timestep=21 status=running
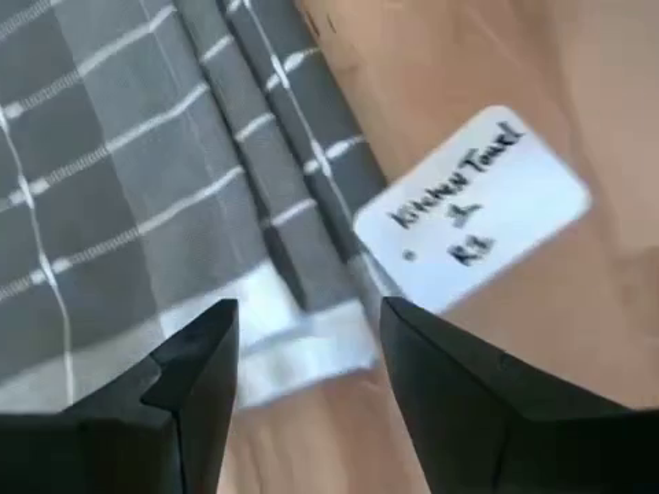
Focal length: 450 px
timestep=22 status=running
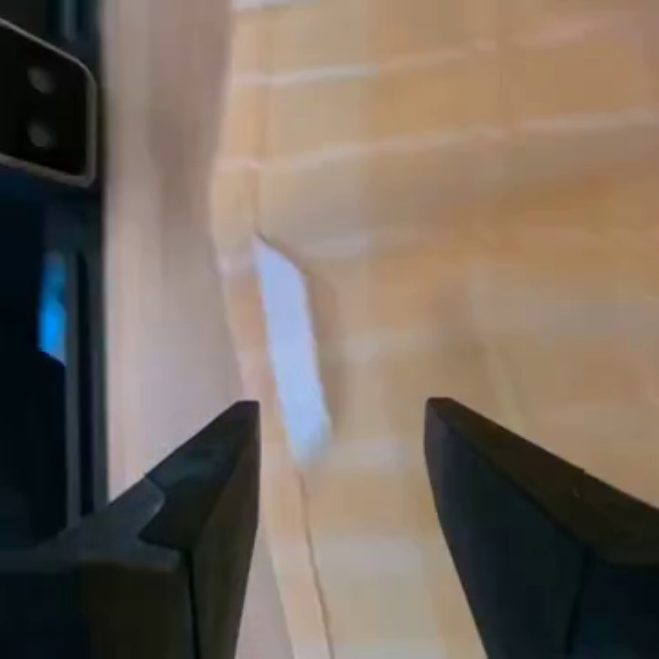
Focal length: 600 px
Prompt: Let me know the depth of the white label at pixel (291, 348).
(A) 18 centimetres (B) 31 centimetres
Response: (A)

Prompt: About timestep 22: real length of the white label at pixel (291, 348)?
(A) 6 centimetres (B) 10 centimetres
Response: (A)

